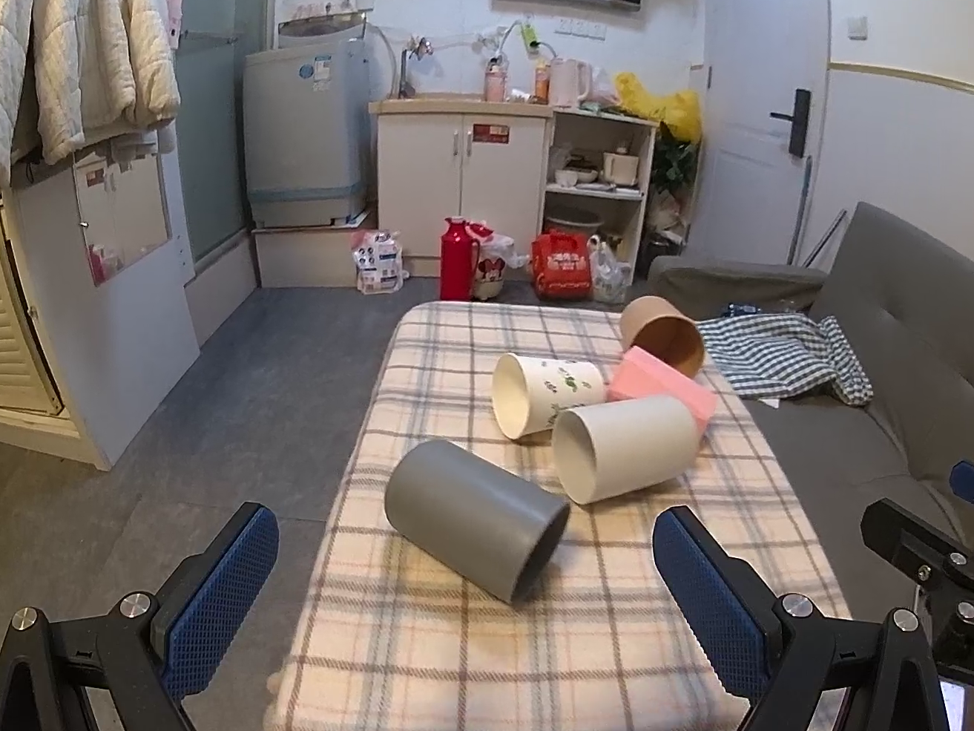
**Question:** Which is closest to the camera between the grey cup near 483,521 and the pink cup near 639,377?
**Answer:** The grey cup, I think.

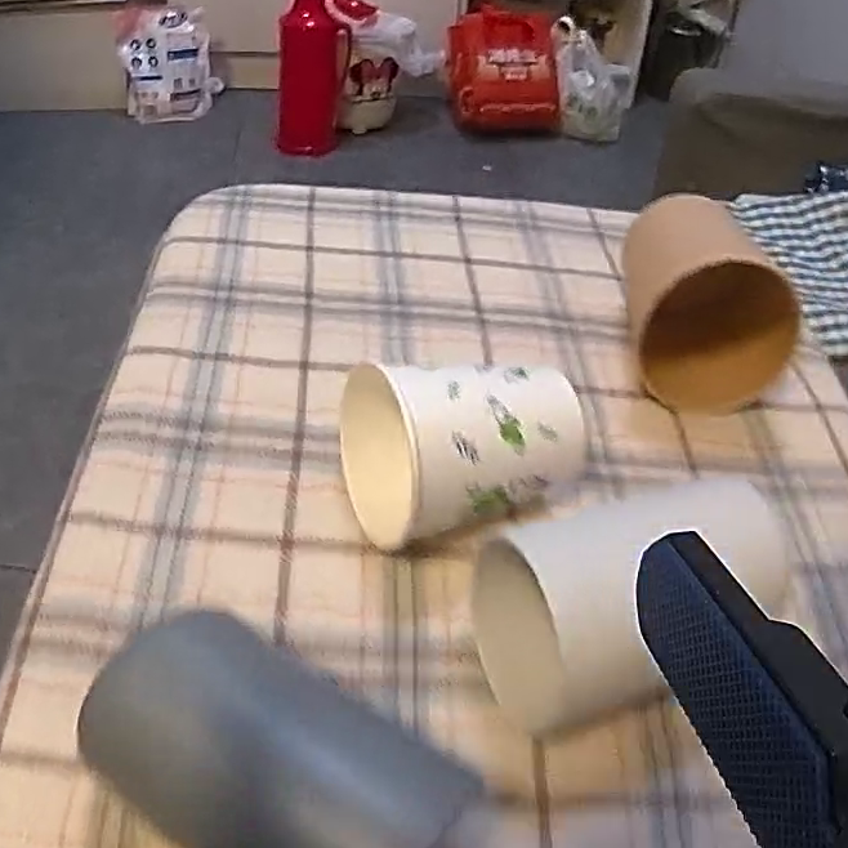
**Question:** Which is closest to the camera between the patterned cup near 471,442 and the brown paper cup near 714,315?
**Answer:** The patterned cup, I think.

